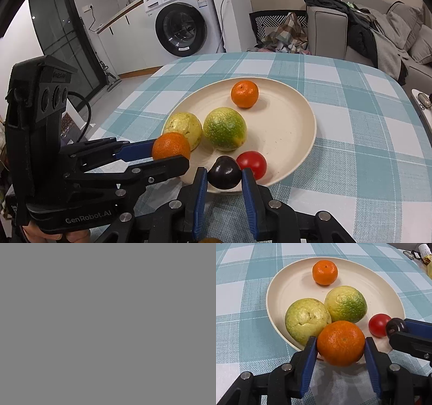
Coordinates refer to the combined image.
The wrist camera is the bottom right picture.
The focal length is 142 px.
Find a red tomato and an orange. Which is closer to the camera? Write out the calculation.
Red tomato: pixel (379, 324), depth ≈ 16.9 cm
Orange: pixel (341, 342), depth ≈ 10.5 cm
Compare the depths: 10.5 < 16.9
Closer: orange
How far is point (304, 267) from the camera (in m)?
0.234
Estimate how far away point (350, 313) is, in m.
0.157
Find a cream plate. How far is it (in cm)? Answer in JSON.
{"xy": [289, 288], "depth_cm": 20.5}
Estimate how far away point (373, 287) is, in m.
0.251
